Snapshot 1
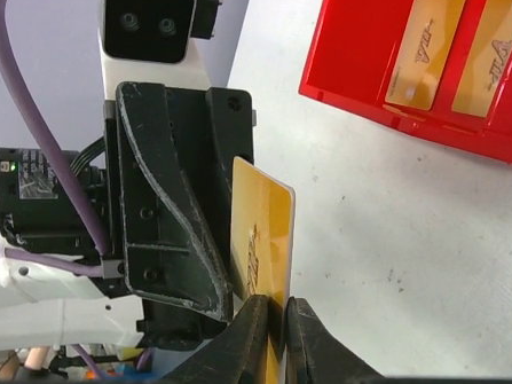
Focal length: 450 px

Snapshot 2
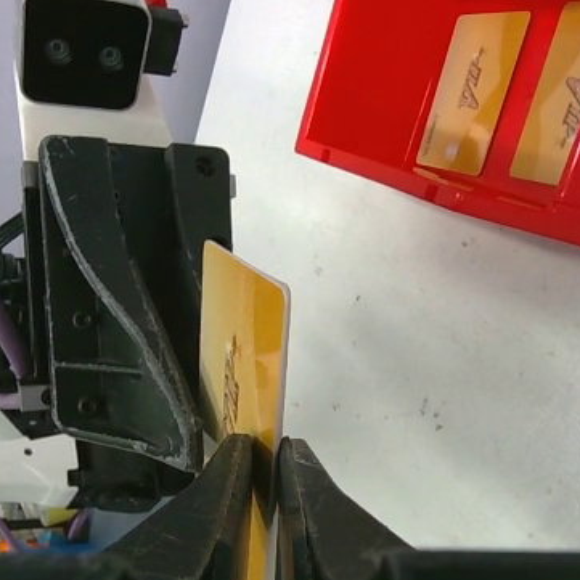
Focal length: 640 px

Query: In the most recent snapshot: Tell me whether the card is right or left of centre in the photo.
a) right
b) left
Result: a) right
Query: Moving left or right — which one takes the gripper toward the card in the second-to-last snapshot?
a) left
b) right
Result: b) right
